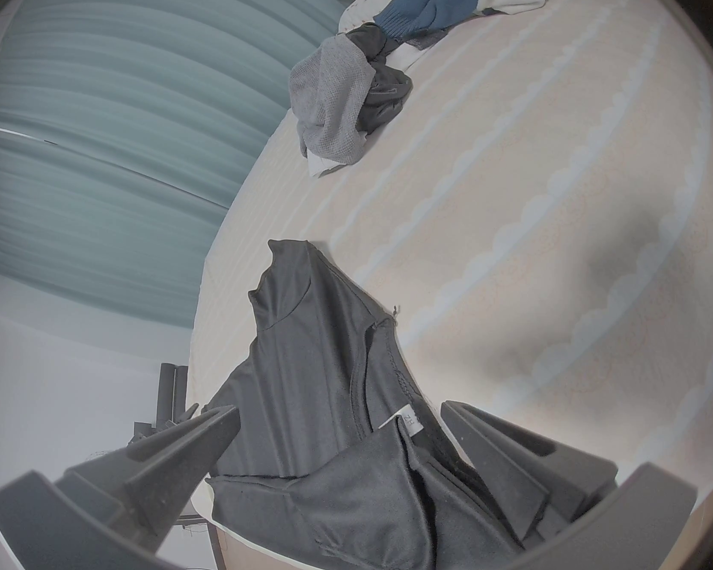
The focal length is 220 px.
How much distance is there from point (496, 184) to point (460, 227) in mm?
46

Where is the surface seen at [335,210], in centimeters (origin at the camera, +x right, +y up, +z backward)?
(-2.8, 10.2, -29.4)

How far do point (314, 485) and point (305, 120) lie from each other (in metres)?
0.472

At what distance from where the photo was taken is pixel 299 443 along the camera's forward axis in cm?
20.7

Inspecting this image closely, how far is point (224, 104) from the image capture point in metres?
0.959

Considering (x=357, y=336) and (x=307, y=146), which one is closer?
(x=357, y=336)

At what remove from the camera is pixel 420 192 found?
201 mm

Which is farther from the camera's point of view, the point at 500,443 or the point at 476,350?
the point at 476,350

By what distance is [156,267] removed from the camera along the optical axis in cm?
152.0

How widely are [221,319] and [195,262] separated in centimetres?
150.3

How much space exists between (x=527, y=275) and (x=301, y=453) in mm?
268

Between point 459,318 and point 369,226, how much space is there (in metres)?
0.137

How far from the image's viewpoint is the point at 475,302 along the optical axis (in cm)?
14.2

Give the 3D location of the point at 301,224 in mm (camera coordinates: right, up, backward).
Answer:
(-90, 101, -356)

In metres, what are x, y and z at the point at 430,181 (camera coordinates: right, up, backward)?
(0.071, 0.097, -0.196)

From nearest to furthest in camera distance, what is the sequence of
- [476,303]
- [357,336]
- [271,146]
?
[476,303], [357,336], [271,146]

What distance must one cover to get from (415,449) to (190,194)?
181.0 cm

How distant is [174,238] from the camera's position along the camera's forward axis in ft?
4.659

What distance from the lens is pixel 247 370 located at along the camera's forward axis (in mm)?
341

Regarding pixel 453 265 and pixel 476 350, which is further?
pixel 453 265

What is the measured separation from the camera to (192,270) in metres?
1.703

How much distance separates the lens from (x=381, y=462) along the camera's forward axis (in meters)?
0.136

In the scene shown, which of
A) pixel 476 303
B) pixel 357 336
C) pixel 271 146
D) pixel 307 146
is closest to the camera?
pixel 476 303
